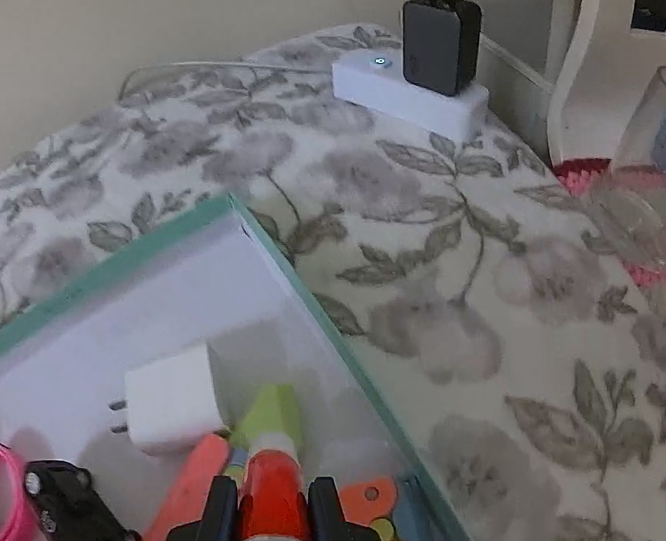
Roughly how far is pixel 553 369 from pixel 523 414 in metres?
0.031

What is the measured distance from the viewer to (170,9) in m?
0.390

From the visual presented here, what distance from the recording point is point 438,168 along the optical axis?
29.3 centimetres

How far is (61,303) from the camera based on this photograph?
22.5 cm

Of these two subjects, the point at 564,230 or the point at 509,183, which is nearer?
the point at 564,230

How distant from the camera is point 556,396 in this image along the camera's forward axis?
19.3 cm

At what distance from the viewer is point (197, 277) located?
249 millimetres

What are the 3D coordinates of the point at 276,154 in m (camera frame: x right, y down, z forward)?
(-0.039, -0.086, 0.314)

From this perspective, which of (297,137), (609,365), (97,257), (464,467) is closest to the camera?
(464,467)

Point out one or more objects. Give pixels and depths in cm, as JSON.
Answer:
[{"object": "red glue tube", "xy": [274, 514], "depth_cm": 9.0}, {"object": "grey adapter", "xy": [432, 63], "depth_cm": 28.1}]

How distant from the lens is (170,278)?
0.823 ft

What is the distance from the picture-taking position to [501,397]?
196 millimetres

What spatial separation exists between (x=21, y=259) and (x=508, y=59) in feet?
1.546

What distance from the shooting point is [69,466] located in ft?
0.564

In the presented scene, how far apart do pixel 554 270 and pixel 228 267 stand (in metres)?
0.191

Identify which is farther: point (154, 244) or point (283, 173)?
point (283, 173)

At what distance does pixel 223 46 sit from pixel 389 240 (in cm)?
33.7

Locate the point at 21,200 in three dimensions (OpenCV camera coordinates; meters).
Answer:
(-0.281, -0.082, 0.334)
